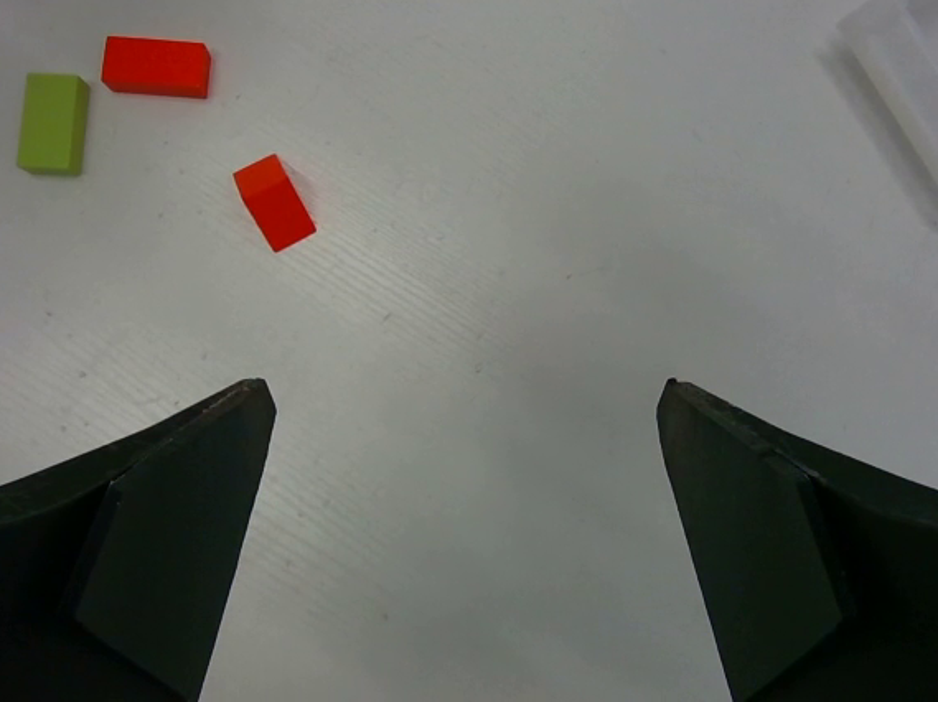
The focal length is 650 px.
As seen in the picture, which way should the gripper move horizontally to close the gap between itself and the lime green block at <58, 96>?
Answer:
Left.
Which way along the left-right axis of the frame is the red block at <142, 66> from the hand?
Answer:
Left.
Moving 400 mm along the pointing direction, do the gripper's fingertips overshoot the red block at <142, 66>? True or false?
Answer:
True.
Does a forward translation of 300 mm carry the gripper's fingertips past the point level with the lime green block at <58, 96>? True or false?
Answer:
True.
